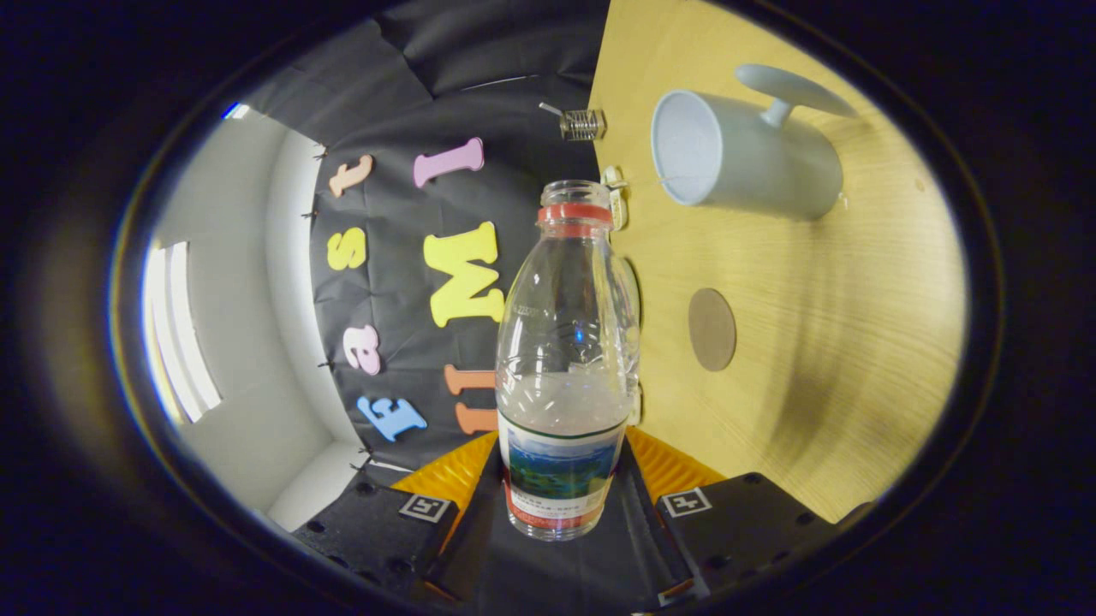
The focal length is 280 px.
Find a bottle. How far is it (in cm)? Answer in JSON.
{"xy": [568, 332], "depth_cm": 9.2}
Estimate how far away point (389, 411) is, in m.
1.001
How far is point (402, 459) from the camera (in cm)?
107.8
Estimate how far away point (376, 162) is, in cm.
70.3
